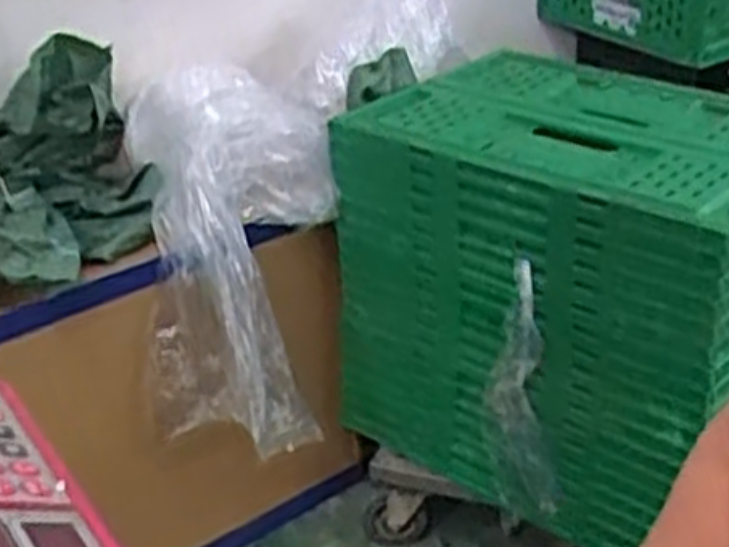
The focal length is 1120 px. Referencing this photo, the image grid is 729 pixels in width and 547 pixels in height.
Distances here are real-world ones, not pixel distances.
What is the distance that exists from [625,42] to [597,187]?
735 millimetres

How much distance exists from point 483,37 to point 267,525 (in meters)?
0.886

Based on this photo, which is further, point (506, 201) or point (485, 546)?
point (485, 546)

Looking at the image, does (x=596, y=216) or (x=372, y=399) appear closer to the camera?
(x=596, y=216)

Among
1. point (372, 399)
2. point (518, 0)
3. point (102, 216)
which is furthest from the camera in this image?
point (518, 0)

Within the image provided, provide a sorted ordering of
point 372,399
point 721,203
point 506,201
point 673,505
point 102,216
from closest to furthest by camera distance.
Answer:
point 673,505 < point 721,203 < point 506,201 < point 102,216 < point 372,399

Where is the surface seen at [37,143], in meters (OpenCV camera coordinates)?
(-0.432, -0.171, 1.508)

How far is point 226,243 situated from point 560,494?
1.807 feet

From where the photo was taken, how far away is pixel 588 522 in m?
1.452

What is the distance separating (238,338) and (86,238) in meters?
0.238

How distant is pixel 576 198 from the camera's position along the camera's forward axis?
1.338 meters

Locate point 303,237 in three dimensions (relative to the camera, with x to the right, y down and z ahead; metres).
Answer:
(-0.090, -0.053, 1.669)

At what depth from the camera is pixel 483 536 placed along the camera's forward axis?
5.672ft

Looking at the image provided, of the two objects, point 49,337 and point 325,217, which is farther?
point 325,217

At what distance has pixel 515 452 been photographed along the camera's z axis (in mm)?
1482

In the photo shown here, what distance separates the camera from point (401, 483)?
5.599ft

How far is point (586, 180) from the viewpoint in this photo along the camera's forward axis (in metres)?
1.349

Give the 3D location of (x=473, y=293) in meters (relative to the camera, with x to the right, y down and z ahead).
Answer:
(0.148, 0.027, 1.512)

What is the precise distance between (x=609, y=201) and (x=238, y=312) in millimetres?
494

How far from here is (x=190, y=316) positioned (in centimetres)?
152.8

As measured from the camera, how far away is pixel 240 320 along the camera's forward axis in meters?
1.466

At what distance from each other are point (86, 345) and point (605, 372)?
0.667 metres

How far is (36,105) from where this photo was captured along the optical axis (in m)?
1.480
